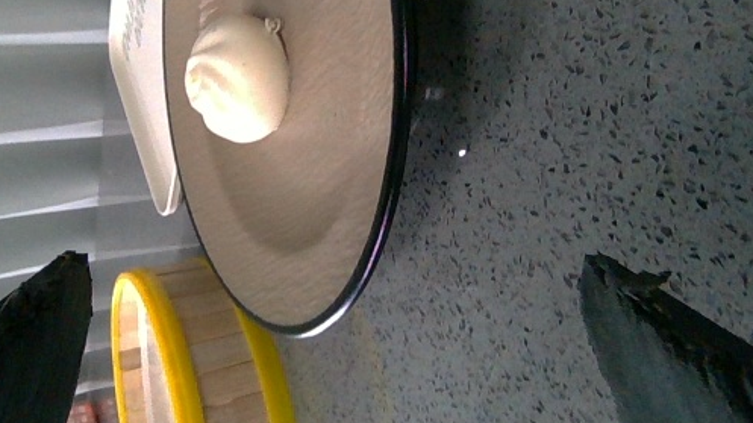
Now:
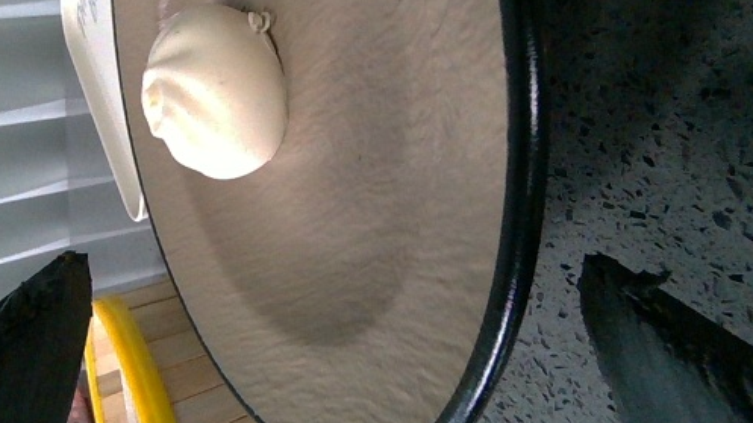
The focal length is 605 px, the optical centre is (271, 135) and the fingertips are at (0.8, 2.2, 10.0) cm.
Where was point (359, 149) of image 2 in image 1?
[335, 108]
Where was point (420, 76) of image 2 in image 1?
[371, 51]
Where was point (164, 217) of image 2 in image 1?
[193, 183]
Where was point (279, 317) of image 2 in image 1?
[276, 243]
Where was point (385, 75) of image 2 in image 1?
[351, 53]
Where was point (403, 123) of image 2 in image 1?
[361, 84]
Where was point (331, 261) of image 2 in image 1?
[314, 196]
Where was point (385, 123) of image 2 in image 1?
[351, 87]
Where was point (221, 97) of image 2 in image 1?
[243, 74]
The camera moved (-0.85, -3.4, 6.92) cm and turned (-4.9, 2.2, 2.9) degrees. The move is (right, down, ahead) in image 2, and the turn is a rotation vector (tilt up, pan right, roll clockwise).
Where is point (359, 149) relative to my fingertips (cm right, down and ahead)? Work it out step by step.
Same point in image 1: (335, 108)
Lens distortion: small
Corrected for the turn = (335, 108) rotated by (4.9, -2.2, -2.9) degrees = (309, 53)
Disparity in y = 53 − 149 = -96 px
Pixels from centre = 53 − 135 = -82 px
Depth = (focal length × move down − pixels from centre × move ahead) ÷ disparity = (605 × (-3.4) − (-82) × 6.92) ÷ (-96) = (-2057 − (-567.44)) ÷ (-96) = -1489.56 ÷ (-96) = 15.5 cm
Right of the camera = (x − centre x) × depth ÷ focal length = (359 − 271) × 15.5 ÷ 605 = 2.3 cm
Down from the camera = (y − centre y) × depth ÷ focal length = (149 − 135) × 15.5 ÷ 605 = 0.4 cm
Offset = (right, down, depth) − fingertips = (2.3, 0.4, 15.5) − (0.8, 2.2, 10.0) = (1.5, -1.8, 5.5) cm
Between the fingers? no
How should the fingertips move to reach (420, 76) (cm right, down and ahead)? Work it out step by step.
Same point in image 1: (371, 51)
Lens distortion: small
Corrected for the turn = (371, 51) rotated by (4.9, -2.2, -2.9) degrees = (343, -6)
Disparity in y = -6 − 76 = -82 px
Pixels from centre = -6 − 135 = -141 px
Depth = (focal length × move down − pixels from centre × move ahead) ÷ disparity = (605 × (-3.4) − (-141) × 6.92) ÷ (-82) = (-2057 − (-975.72)) ÷ (-82) = -1081.28 ÷ (-82) = 13.2 cm
Right of the camera = (x − centre x) × depth ÷ focal length = (420 − 271) × 13.2 ÷ 605 = 3.3 cm
Down from the camera = (y − centre y) × depth ÷ focal length = (76 − 135) × 13.2 ÷ 605 = -1.3 cm
Offset = (right, down, depth) − fingertips = (3.3, -1.3, 13.2) − (0.8, 2.2, 10.0) = (2.5, -3.5, 3.2) cm
Between the fingers? no
